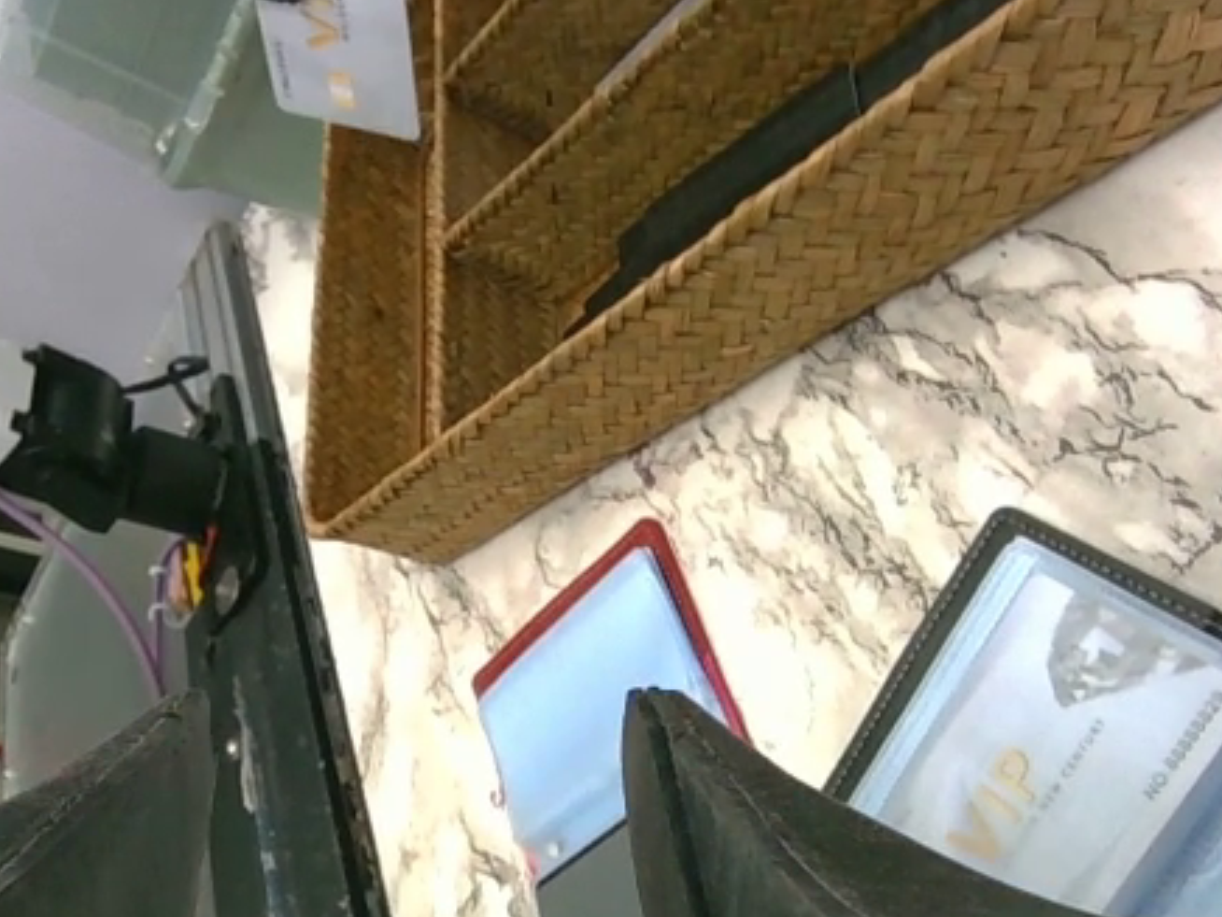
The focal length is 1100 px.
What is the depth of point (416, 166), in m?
0.571
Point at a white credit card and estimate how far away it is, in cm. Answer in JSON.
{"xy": [334, 46], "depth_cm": 32.1}
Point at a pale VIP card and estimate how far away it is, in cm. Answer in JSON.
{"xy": [1083, 727], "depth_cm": 23.1}
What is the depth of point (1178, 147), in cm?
25.3
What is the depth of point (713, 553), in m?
0.350
